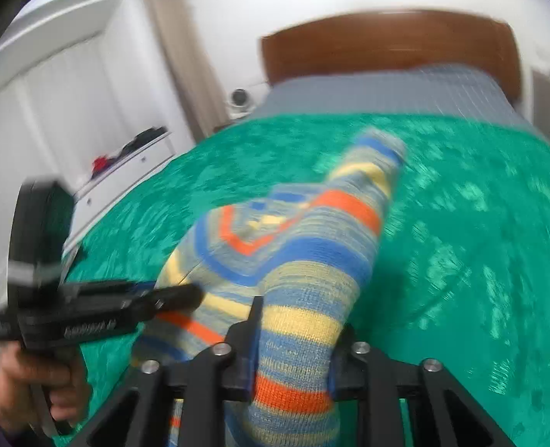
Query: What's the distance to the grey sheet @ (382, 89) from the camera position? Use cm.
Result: Roughly 90.7 cm
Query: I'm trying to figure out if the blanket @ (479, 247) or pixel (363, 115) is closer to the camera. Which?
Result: The blanket @ (479, 247)
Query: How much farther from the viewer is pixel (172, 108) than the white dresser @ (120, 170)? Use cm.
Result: Roughly 29.4 cm
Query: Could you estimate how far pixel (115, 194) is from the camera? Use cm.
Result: Roughly 163.4 cm
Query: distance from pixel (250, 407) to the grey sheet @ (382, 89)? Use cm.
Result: Roughly 121.1 cm
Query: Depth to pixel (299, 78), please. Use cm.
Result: Roughly 136.5 cm
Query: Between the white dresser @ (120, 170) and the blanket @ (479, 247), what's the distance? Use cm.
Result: Roughly 216.8 cm
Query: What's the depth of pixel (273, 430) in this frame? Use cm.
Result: Roughly 5.8 cm
